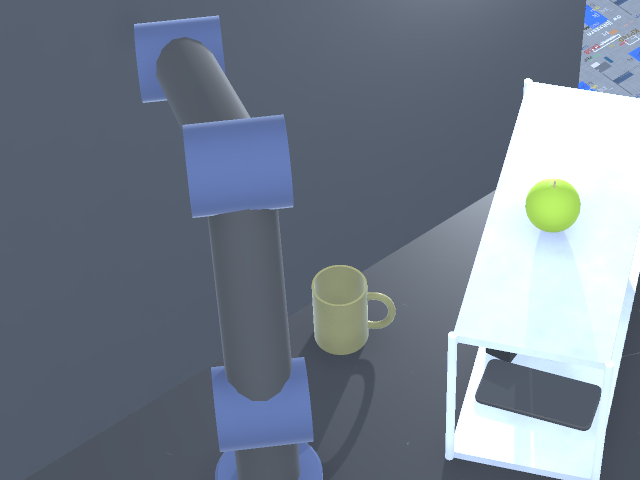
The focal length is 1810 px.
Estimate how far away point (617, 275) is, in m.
2.16
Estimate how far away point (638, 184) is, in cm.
226.1
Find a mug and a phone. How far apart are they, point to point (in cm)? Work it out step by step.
Mug: pixel (344, 309), depth ≈ 233.0 cm
Phone: pixel (538, 394), depth ≈ 231.3 cm
Difference in the image plane ≈ 27.0 cm
Depth difference = 233.0 - 231.3 = 1.7 cm
Distance = √(difference in the image plane² + depth difference²) = √(27.0² + 1.7²) = 27.1 cm
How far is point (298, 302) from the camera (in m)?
3.02
